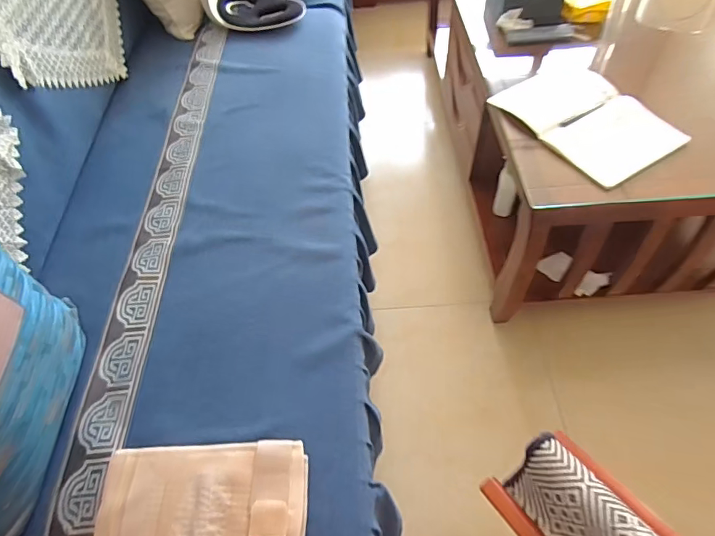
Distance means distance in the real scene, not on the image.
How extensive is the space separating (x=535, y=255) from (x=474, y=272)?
453 mm

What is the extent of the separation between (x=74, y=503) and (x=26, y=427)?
0.130 m

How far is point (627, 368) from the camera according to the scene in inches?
66.40

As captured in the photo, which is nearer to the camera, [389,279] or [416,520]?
[416,520]

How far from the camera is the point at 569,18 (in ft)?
4.187

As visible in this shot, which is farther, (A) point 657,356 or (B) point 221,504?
(A) point 657,356

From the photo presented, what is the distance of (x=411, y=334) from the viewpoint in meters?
1.302

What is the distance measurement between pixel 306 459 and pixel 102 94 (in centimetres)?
105.5

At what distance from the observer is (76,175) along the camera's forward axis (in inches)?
41.53

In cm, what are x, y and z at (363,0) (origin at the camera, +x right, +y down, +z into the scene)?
(3.4, -136.0, 234.6)

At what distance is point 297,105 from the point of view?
1208mm

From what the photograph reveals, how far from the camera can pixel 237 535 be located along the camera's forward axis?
0.667m

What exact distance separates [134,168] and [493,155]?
923 millimetres

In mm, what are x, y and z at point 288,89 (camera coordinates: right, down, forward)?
(-182, -476, 1245)

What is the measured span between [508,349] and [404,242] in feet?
1.633

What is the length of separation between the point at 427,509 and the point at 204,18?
1.513 meters

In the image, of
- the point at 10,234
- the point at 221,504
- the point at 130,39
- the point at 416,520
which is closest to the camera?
the point at 221,504

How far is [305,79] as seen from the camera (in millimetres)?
1285

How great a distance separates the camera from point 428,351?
1258 mm

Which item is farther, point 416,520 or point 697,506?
point 697,506

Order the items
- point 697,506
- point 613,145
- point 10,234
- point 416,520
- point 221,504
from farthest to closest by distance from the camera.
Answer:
point 697,506 → point 416,520 → point 613,145 → point 10,234 → point 221,504

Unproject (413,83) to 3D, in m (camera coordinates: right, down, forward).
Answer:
(0.276, -0.904, 2.282)

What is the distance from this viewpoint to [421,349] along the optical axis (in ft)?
4.167
